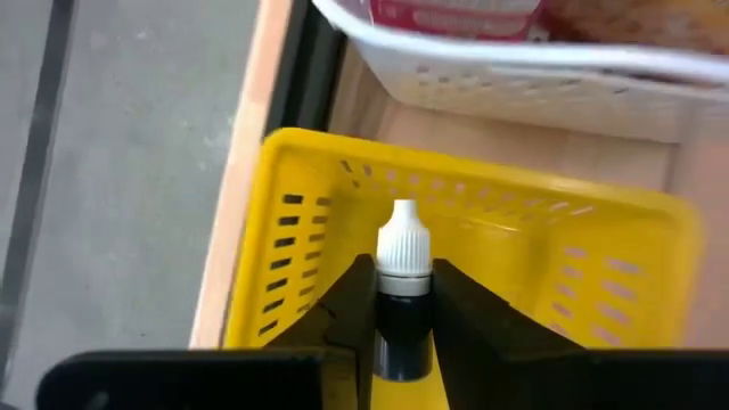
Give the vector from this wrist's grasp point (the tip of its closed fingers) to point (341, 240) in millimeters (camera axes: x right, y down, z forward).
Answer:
(-21, -6, 41)

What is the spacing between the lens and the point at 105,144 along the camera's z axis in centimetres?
110.8

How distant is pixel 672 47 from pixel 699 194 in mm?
60

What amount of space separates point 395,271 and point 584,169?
0.095 meters

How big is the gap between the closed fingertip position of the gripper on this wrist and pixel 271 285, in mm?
42

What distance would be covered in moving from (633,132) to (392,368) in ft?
0.369

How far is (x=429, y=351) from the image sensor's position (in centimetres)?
9.6

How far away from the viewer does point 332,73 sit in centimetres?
14.6

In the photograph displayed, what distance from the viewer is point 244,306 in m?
0.106

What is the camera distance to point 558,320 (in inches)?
5.08

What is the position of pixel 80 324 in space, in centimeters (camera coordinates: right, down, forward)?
(-89.0, 35.8, 112.9)

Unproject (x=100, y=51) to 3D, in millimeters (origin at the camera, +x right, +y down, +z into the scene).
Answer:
(-808, -474, 1104)

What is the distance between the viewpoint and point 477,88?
0.098m

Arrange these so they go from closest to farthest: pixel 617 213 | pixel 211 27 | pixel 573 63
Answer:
pixel 573 63
pixel 617 213
pixel 211 27

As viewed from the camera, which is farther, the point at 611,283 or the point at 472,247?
the point at 472,247

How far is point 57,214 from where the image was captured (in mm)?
1134

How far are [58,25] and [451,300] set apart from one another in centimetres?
153.7

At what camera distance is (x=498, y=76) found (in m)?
0.084

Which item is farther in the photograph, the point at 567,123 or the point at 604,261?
the point at 567,123

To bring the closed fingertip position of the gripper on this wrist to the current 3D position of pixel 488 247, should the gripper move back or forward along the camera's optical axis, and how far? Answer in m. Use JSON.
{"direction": "forward", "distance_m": 0.035}

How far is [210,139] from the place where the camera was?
1.061 m

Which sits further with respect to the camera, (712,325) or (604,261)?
(712,325)

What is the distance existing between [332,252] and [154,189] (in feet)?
3.691

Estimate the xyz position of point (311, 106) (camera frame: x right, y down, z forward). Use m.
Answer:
(-0.022, -0.039, 0.142)

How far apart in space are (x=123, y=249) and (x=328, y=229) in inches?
47.35

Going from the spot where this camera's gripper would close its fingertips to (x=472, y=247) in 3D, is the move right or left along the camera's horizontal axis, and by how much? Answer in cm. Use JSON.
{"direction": "right", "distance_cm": 3.1}

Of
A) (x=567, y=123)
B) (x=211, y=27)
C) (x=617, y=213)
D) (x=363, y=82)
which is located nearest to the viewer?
(x=617, y=213)
